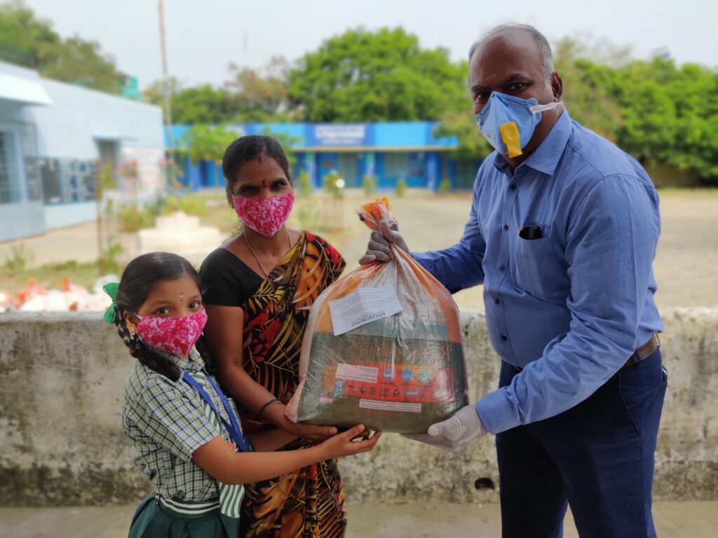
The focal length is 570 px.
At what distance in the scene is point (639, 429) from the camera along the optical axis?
1.53 m

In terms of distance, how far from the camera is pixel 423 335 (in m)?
1.57

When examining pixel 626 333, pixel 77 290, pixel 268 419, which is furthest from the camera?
pixel 77 290

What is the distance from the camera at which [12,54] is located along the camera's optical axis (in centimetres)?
3019

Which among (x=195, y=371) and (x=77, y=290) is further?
(x=77, y=290)

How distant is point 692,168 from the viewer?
1156 inches

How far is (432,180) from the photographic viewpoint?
3091 cm

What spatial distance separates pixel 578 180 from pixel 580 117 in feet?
88.3

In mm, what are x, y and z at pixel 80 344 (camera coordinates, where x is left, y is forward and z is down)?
(1271, 2602, 345)

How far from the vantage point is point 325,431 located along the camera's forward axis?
155 cm

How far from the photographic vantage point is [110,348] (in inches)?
102

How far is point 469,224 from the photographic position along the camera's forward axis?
83.1 inches

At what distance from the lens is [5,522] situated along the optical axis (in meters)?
2.61

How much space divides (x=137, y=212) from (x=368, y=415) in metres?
13.4

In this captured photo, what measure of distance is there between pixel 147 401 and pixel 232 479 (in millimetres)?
298

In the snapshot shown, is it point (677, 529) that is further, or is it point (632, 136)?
point (632, 136)

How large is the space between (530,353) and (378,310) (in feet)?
1.51

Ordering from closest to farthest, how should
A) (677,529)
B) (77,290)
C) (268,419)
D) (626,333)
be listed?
(626,333), (268,419), (677,529), (77,290)

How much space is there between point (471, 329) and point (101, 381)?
1726 millimetres

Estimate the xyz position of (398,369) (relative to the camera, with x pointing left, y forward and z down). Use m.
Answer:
(-0.11, 1.53, 0.27)

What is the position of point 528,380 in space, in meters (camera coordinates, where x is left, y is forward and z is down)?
(-0.43, 1.45, 0.29)

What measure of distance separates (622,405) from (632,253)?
438 millimetres

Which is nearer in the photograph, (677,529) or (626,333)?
(626,333)
